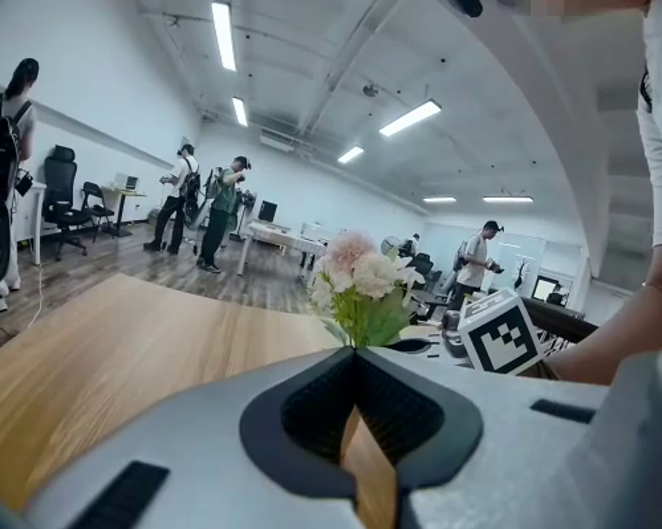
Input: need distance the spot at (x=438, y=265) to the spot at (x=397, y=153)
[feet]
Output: 11 feet
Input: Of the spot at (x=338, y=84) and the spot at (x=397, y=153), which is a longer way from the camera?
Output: the spot at (x=397, y=153)
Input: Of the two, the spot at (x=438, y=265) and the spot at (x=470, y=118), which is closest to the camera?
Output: the spot at (x=470, y=118)
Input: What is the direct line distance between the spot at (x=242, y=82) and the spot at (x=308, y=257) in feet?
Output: 13 feet
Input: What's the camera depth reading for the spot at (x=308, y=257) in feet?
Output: 14 feet
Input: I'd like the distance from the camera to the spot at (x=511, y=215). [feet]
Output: 13 feet
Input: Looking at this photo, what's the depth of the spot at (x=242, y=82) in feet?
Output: 10 feet
